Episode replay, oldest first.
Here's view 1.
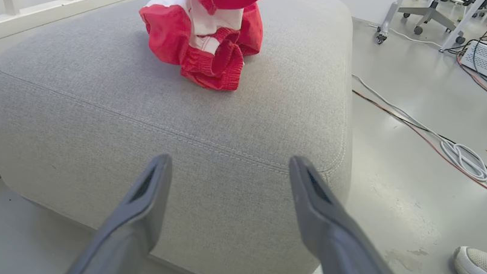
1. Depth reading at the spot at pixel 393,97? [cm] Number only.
139.0
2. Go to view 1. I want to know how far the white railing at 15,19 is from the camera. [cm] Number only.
64.3
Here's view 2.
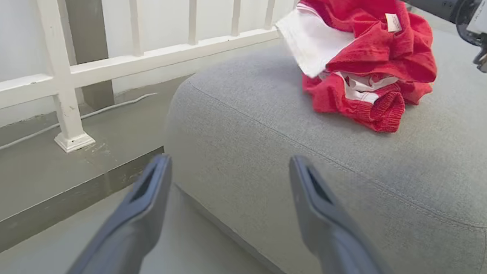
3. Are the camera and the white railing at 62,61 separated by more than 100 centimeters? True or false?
false
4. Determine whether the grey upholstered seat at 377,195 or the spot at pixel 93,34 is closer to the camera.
grey upholstered seat at 377,195
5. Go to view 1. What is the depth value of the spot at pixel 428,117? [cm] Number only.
130.8
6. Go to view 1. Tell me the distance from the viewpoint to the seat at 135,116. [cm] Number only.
33.8
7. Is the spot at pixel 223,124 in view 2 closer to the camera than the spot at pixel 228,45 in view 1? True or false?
false
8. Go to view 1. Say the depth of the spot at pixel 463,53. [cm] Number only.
217.8
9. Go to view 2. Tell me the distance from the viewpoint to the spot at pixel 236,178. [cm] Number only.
45.9
